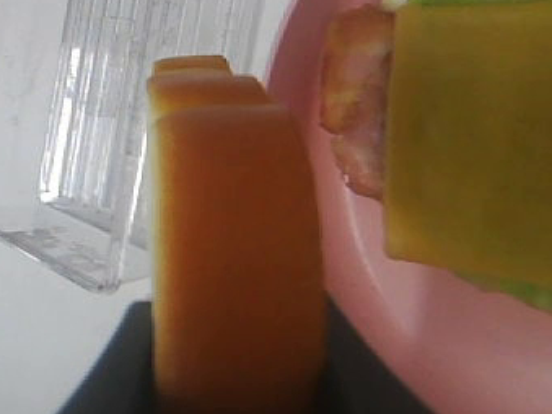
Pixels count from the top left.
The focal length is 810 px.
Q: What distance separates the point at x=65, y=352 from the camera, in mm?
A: 423
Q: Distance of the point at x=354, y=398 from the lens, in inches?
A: 4
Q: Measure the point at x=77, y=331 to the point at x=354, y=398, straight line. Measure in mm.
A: 348
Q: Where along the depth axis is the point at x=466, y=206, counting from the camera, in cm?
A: 23
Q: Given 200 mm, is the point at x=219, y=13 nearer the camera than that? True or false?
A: False.
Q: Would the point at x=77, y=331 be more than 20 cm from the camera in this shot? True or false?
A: True.
